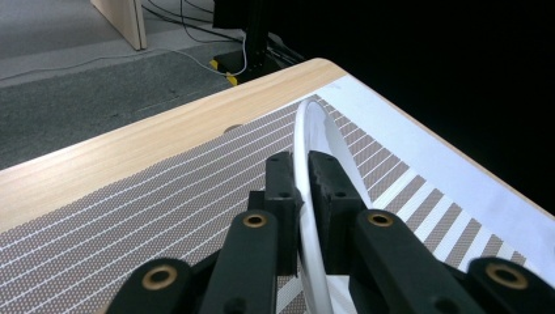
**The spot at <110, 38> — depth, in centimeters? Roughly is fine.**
149

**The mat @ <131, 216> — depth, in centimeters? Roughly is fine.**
22

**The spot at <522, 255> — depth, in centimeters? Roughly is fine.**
28

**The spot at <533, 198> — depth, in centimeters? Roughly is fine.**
90

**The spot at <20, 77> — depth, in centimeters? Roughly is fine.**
119

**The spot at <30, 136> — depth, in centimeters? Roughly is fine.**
101

